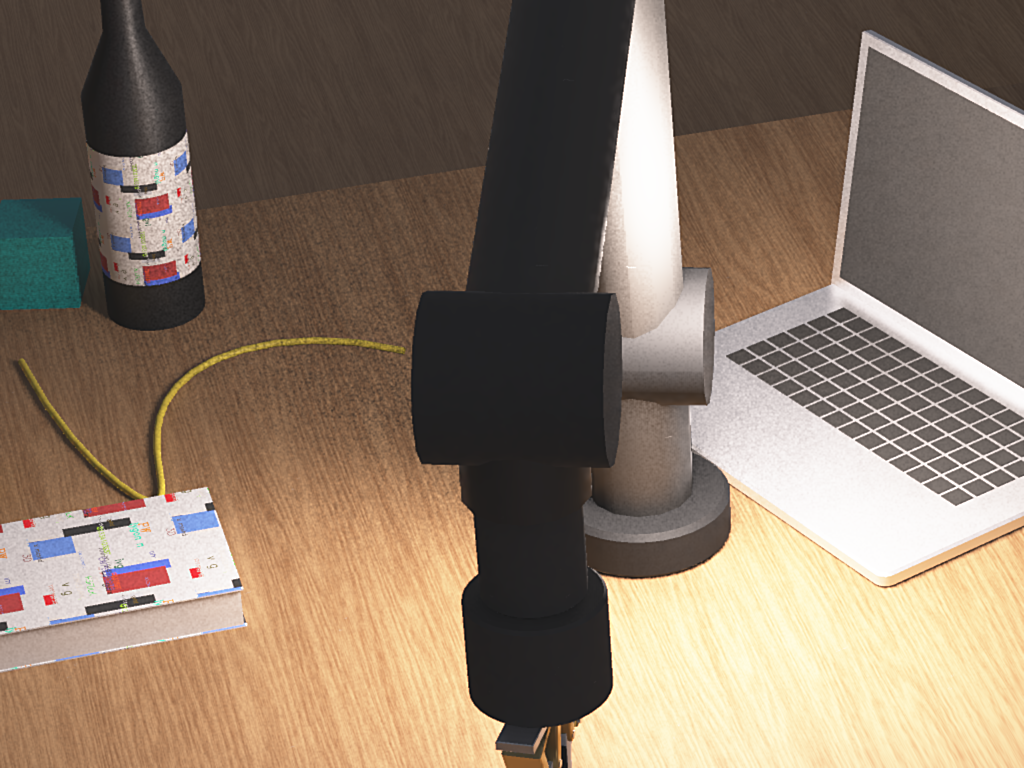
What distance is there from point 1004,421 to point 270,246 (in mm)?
639

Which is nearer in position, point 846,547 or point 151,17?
point 846,547

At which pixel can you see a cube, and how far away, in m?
[42, 253], 3.046 m

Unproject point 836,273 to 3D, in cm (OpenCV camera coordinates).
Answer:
(24.6, -8.4, 300.6)

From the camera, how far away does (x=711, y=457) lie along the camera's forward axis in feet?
9.222

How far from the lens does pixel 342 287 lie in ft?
10.087

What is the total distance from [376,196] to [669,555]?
610 mm

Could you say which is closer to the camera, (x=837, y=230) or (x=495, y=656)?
(x=495, y=656)

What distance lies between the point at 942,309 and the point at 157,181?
0.593 metres

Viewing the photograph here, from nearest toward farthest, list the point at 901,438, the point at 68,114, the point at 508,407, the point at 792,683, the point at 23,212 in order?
1. the point at 508,407
2. the point at 792,683
3. the point at 901,438
4. the point at 23,212
5. the point at 68,114

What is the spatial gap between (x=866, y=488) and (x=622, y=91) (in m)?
0.590

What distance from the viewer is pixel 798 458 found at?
280.3 centimetres

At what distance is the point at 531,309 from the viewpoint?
208.6cm

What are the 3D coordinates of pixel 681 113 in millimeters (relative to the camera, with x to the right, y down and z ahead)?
(208, -332, 4861)

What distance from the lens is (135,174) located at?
2.963 m

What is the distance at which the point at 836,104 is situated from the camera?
15.940 feet

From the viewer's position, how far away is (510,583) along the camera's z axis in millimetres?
2147

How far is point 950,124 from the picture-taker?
112.68 inches
